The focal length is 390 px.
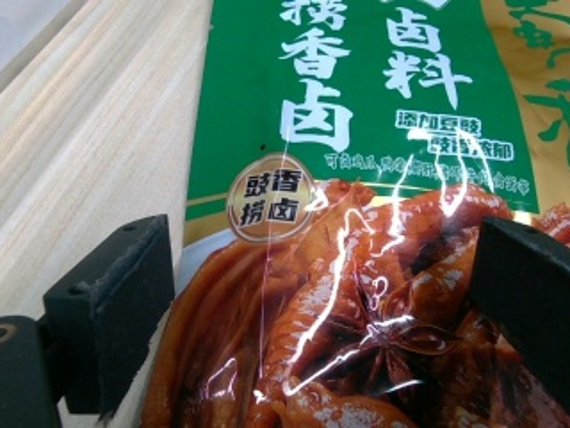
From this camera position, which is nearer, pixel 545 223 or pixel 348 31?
pixel 545 223

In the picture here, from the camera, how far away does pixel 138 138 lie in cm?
12.4

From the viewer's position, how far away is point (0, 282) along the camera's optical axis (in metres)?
0.10

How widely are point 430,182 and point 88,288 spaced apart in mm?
88

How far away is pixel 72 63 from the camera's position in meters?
0.14

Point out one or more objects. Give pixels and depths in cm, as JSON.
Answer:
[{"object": "glossy snack bag", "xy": [374, 268], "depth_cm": 9.6}]

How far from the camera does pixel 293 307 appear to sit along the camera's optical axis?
3.60 inches

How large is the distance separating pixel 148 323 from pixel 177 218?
41 millimetres

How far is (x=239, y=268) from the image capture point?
99 millimetres

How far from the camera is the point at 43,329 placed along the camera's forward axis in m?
0.06

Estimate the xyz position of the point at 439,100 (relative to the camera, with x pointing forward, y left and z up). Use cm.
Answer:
(12.2, -4.9, 3.6)

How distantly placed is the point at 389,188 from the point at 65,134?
10.2 cm

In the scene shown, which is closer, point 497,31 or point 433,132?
point 433,132

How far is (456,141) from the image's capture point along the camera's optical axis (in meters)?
0.12

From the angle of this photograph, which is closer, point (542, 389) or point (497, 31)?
point (542, 389)

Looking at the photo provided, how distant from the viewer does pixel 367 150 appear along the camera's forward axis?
0.364 feet

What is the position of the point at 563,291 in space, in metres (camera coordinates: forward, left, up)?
(0.068, -0.050, -0.014)

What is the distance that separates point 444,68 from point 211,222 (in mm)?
93
